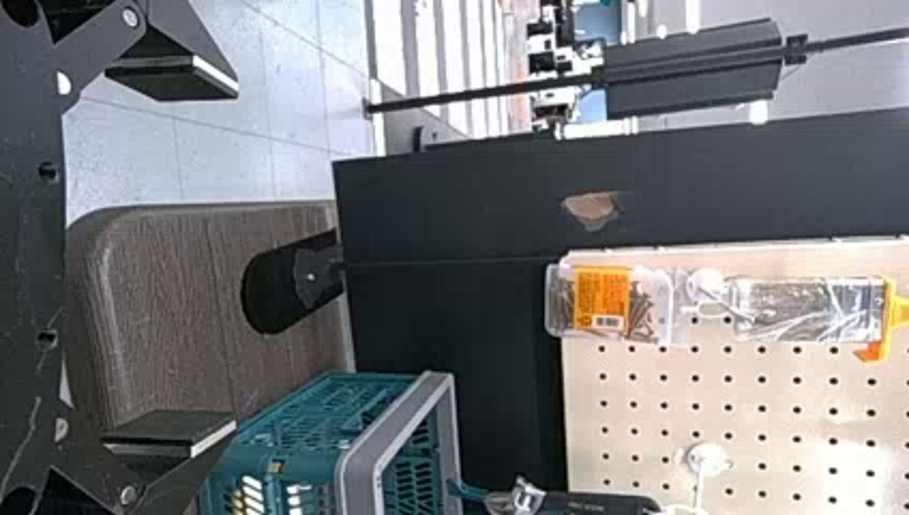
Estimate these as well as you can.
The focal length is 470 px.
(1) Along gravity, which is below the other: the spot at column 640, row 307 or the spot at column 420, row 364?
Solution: The spot at column 420, row 364
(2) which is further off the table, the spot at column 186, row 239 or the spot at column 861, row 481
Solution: The spot at column 861, row 481
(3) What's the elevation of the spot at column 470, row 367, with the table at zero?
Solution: 169mm
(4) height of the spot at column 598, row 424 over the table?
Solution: 309mm
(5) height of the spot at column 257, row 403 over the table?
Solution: 0mm
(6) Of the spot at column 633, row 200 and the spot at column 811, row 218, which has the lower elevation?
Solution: The spot at column 633, row 200
